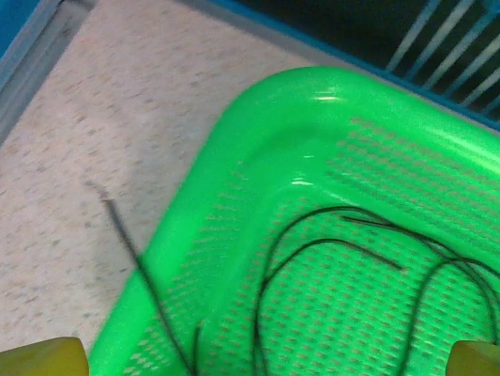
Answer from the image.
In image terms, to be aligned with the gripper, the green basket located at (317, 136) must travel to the left.
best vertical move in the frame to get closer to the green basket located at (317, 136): up
